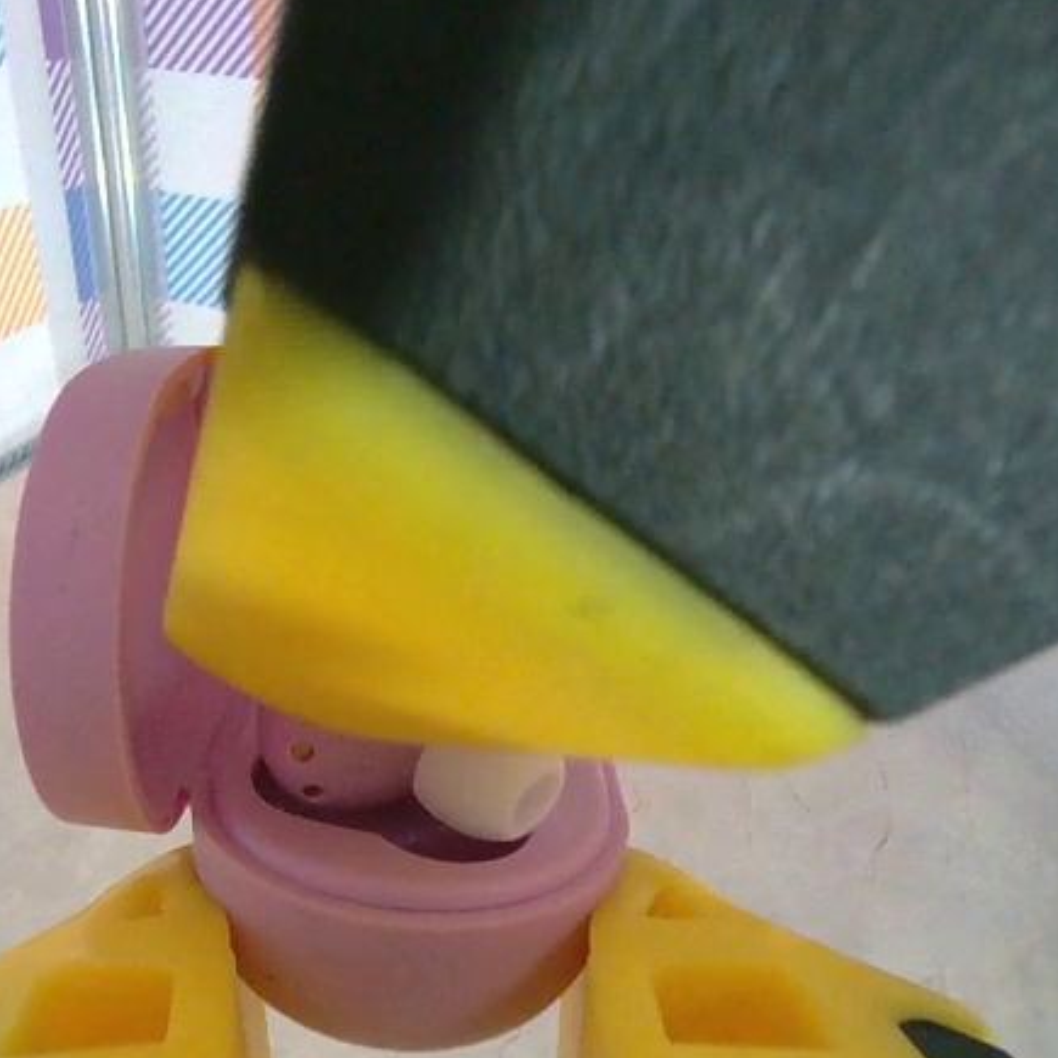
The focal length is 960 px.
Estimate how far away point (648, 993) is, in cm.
6.4
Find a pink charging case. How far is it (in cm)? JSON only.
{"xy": [390, 930], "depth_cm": 6.9}
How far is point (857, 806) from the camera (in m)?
0.46
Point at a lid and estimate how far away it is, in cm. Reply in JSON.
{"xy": [120, 718], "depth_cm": 6.6}
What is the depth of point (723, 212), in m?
0.03
